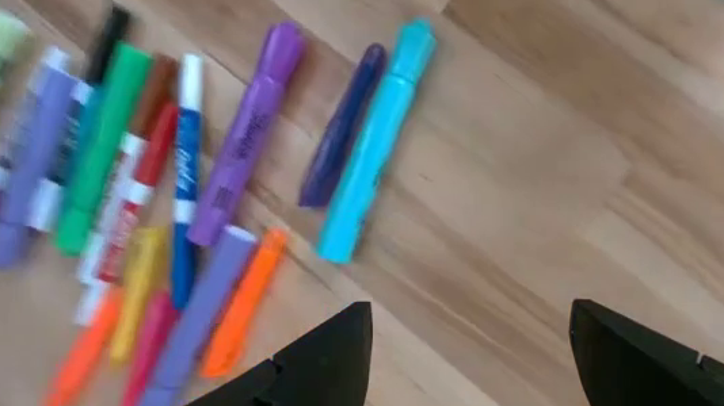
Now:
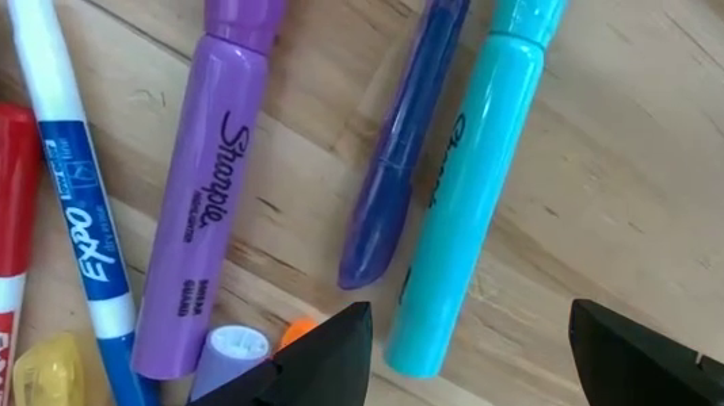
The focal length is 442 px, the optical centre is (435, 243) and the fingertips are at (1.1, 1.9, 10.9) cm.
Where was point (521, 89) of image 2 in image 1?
[397, 103]
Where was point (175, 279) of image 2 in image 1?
[217, 187]
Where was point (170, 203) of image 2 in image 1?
[223, 148]
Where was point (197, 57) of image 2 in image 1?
[251, 82]
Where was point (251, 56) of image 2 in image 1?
[276, 82]
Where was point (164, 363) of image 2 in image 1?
[202, 234]
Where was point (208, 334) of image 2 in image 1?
[227, 224]
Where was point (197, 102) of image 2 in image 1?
[246, 101]
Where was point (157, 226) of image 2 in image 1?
[216, 160]
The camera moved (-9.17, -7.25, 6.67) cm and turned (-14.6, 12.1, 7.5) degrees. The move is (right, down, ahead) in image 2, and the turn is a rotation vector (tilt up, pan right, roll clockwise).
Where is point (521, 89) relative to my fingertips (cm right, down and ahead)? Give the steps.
Same point in image 1: (397, 103)
Lens distortion: small
Without the rotation = (397, 103) rotated by (14.6, -12.1, -7.5) degrees = (258, -32)
Parallax in x = 258 − 521 = -263 px
Pixels from centre = 258 − 435 = -177 px
Depth = (focal length × move right − pixels from centre × move ahead) ÷ parallax = (442 × (-9.17) − (-177) × 6.67) ÷ (-263) = (-4053.14 − (-1180.59)) ÷ (-263) = -2872.55 ÷ (-263) = 10.9 cm
Right of the camera = (x − centre x) × depth ÷ focal length = (521 − 435) × 10.9 ÷ 442 = 2.1 cm
Down from the camera = (y − centre y) × depth ÷ focal length = (89 − 243) × 10.9 ÷ 442 = -3.8 cm
Offset = (right, down, depth) − fingertips = (2.1, -3.8, 10.9) − (1.1, 1.9, 10.9) = (1.0, -5.7, 0.0) cm
Between the fingers? no
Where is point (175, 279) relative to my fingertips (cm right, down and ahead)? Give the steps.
Same point in image 1: (217, 187)
Lens distortion: small
Without the rotation = (217, 187) rotated by (14.6, -12.1, -7.5) degrees = (49, 91)
Parallax in y = 91 − 279 = -188 px
Pixels from centre = 91 − 243 = -152 px
Depth = (focal length × move down − pixels from centre × move ahead) ÷ parallax = (442 × (-7.25) − (-152) × 6.67) ÷ (-188) = (-3204.5 − (-1013.84)) ÷ (-188) = -2190.66 ÷ (-188) = 11.7 cm
Right of the camera = (x − centre x) × depth ÷ focal length = (175 − 435) × 11.7 ÷ 442 = -6.9 cm
Down from the camera = (y − centre y) × depth ÷ focal length = (279 − 243) × 11.7 ÷ 442 = 1.0 cm
Offset = (right, down, depth) − fingertips = (-6.9, 1.0, 11.7) − (1.1, 1.9, 10.9) = (-8.0, -0.9, 0.8) cm
Between the fingers? no
